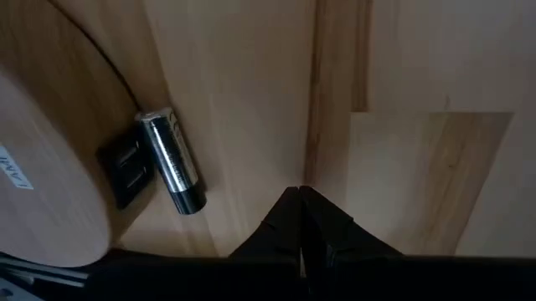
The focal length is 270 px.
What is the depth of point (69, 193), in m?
0.098
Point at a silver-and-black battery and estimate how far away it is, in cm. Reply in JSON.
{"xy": [159, 122], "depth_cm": 10.1}
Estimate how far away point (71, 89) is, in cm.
8.7
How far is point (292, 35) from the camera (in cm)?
8.1
